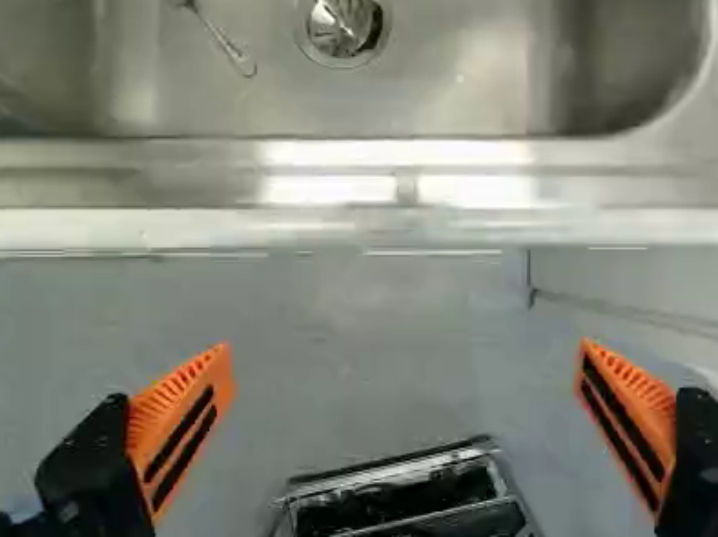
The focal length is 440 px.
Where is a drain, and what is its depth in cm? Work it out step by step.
Pixel: (341, 20)
Endpoints: (297, 20), (389, 20)
Size in the image = 389 - 297 = 92 px
True size: about 7.8 cm
Depth = focal length * true size / size in the image = 440 * 7.8 / 92 = 37.3 cm
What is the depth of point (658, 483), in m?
0.12
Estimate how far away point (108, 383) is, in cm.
110.2
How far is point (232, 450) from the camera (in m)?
1.11
